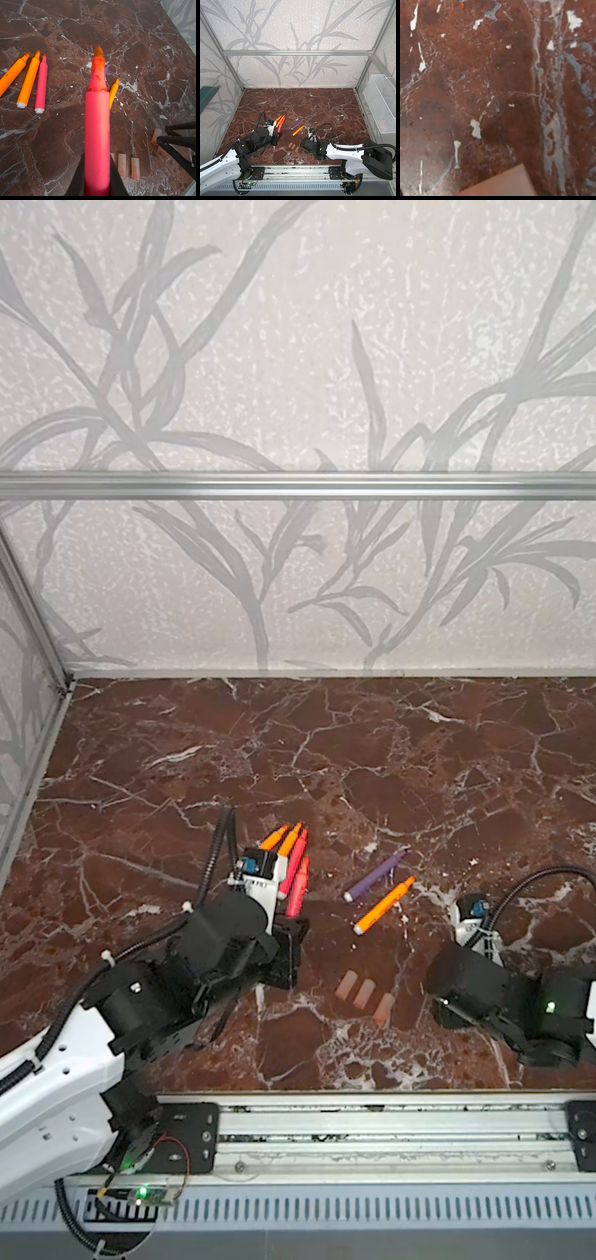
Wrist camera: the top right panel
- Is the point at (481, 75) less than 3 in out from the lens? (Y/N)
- N
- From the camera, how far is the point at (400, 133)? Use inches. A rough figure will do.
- Somewhere near 5 in.
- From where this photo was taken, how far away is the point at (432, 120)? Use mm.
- Close to 132 mm.
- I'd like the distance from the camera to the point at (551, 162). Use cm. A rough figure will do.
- The camera is 13 cm from the point at (551, 162).
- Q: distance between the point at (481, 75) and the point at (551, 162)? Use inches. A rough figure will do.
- Roughly 2 in.
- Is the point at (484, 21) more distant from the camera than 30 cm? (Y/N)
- N
